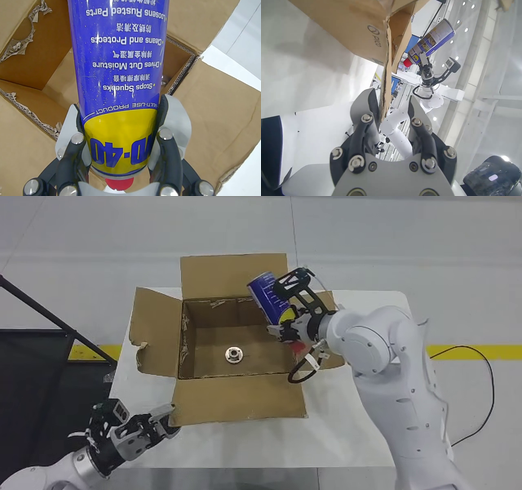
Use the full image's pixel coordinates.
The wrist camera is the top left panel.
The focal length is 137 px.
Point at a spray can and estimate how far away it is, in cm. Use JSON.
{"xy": [116, 32], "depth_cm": 6.9}
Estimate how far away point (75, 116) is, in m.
0.10
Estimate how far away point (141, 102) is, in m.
0.09
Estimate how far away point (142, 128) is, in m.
0.09
